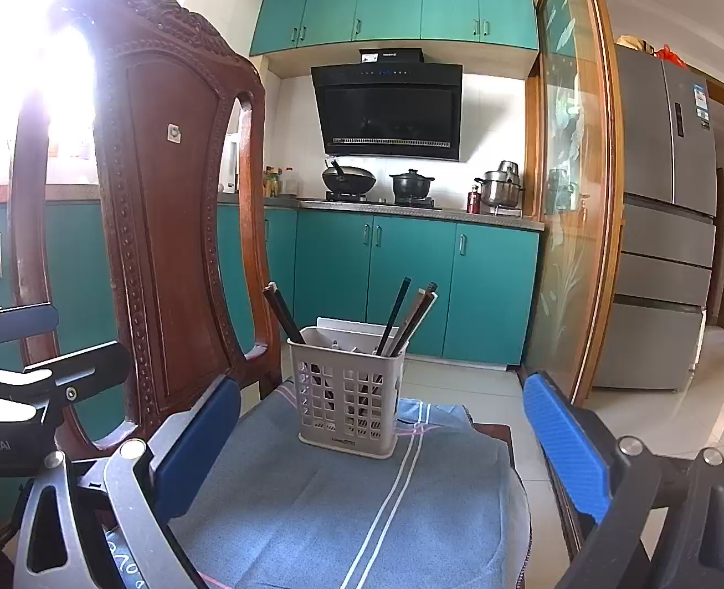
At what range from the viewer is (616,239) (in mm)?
918

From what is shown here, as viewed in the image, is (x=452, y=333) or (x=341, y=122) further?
(x=341, y=122)

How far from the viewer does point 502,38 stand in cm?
136.3

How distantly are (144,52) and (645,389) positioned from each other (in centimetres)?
222.0

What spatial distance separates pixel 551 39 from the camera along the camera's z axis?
3.845ft

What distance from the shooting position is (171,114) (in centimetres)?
33.1

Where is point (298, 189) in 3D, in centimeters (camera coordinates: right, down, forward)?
(-44.3, -71.6, 226.0)

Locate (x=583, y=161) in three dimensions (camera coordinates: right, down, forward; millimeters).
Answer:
(782, -469, 959)

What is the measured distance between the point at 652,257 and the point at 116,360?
72.54 inches

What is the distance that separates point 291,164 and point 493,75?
1530mm

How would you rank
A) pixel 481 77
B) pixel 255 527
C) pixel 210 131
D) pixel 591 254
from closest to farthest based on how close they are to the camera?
1. pixel 255 527
2. pixel 210 131
3. pixel 591 254
4. pixel 481 77

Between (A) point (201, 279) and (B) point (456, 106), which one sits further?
(B) point (456, 106)

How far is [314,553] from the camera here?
0.260 meters

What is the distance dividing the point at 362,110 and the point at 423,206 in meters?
0.727

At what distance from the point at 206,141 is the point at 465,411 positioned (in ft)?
1.819

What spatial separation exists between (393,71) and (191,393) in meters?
1.906

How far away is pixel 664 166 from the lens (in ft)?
3.515

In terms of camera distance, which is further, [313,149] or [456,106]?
[313,149]

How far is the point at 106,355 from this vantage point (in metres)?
0.110

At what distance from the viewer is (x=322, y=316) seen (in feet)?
6.121

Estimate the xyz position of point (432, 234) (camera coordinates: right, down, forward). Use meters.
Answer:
(0.345, -0.290, 1.627)

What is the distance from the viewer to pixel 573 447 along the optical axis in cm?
7.5

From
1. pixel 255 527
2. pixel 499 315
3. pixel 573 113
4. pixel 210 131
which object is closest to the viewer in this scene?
pixel 255 527
